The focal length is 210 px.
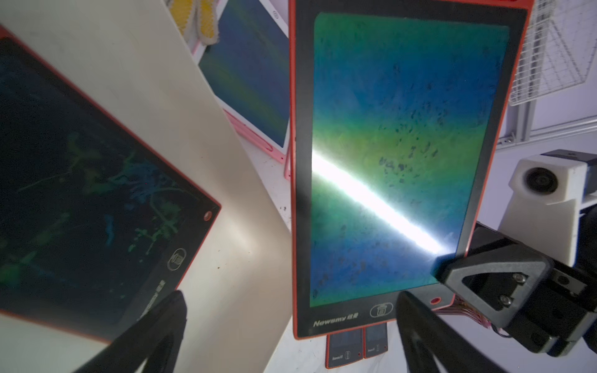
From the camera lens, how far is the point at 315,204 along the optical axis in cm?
13.3

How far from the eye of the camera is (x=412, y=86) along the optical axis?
0.122 metres

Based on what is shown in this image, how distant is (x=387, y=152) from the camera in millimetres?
133

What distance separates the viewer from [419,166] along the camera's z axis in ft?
0.461

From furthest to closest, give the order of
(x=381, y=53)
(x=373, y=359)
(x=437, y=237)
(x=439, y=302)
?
(x=373, y=359) → (x=439, y=302) → (x=437, y=237) → (x=381, y=53)

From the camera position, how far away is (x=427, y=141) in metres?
0.136

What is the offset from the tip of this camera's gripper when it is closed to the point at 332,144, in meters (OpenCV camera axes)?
(0.022, -0.072, 0.028)

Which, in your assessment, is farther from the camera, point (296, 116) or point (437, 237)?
point (437, 237)

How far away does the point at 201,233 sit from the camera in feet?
0.787

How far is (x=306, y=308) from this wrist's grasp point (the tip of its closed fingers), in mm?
72

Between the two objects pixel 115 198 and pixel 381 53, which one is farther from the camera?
pixel 115 198

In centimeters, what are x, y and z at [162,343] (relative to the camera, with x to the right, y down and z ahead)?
(-4.9, 5.6, 7.8)

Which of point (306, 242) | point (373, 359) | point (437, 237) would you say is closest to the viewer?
point (306, 242)

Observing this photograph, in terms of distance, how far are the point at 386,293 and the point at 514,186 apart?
0.156 metres

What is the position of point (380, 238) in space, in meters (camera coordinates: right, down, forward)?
(0.062, 0.037, 0.151)

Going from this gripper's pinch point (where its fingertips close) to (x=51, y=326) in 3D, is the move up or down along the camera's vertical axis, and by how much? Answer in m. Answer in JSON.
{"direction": "down", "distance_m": 0.046}

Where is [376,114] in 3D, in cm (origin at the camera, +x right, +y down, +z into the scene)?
(4.8, -3.8, 12.3)

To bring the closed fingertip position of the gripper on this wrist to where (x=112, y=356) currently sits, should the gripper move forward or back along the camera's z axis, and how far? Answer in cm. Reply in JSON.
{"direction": "back", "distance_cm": 3.7}

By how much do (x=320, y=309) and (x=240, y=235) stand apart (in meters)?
0.158

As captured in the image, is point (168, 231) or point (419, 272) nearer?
point (419, 272)

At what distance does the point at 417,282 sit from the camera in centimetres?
17.2

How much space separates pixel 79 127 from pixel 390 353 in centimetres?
76.3

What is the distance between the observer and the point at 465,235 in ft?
0.554

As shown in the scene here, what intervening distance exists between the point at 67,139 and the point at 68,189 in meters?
0.038

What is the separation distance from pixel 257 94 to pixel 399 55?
0.882 ft

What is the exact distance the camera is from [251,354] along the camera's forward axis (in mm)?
237

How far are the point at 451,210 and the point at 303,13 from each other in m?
0.160
